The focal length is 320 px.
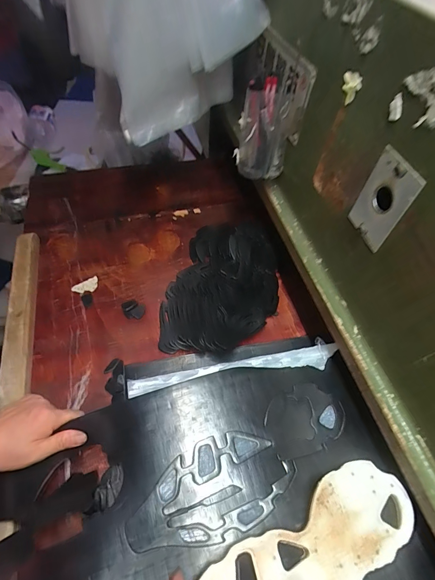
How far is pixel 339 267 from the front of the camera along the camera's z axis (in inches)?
16.30

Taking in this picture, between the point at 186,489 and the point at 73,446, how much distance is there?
139 millimetres

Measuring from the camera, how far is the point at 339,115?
1.194 ft

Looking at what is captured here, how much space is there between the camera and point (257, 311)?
0.49 m

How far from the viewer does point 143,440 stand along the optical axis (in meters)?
0.36

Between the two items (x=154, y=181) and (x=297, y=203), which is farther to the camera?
(x=154, y=181)

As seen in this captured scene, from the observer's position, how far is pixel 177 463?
353 mm

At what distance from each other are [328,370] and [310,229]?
0.669 feet

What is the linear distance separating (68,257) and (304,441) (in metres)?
0.48

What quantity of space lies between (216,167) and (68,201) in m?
0.34

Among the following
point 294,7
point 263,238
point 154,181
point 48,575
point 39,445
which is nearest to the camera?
point 48,575

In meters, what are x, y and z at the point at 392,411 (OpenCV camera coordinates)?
(0.189, 0.132, 0.341)

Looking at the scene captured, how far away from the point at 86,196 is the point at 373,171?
56.1cm

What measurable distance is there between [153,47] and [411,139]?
1.363 feet

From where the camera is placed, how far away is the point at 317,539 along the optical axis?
303 millimetres

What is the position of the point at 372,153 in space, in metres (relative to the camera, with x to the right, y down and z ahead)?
(0.159, -0.140, 0.323)

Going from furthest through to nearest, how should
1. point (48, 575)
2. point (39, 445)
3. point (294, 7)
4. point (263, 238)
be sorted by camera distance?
point (263, 238) > point (294, 7) > point (39, 445) > point (48, 575)

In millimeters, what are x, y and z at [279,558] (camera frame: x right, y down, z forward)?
(57, 249, 293)

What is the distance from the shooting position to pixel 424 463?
312 mm

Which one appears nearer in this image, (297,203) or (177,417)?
(177,417)

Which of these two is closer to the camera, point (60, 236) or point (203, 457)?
point (203, 457)

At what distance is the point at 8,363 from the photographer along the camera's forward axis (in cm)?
43.5

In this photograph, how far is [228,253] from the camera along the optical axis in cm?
56.3
